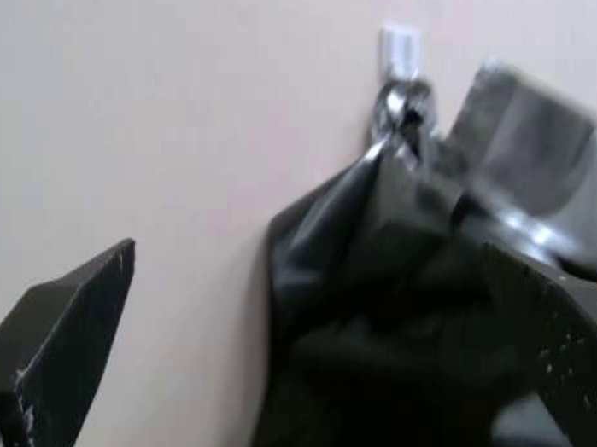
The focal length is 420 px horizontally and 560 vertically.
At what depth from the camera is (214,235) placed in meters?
0.387

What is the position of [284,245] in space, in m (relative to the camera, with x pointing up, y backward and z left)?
(-0.015, -0.364, 0.012)

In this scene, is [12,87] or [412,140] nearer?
[12,87]

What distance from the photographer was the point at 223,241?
15.30 inches

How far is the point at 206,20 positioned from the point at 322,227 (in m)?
0.187

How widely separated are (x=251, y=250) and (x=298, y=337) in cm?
8.2

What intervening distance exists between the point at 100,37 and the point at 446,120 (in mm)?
356

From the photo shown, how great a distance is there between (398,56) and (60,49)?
0.332 meters

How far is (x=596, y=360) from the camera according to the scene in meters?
0.082

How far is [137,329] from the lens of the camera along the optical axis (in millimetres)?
359

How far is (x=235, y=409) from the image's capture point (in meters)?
0.381

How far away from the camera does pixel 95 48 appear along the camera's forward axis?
0.366m

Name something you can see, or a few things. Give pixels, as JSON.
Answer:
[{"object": "hanging bag", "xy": [371, 294]}]

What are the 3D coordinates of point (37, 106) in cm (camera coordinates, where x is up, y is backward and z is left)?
(7.7, -34.8, 22.6)

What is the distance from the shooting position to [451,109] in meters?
0.474

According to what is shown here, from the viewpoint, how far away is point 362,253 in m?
0.358

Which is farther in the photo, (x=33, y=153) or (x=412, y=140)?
(x=412, y=140)
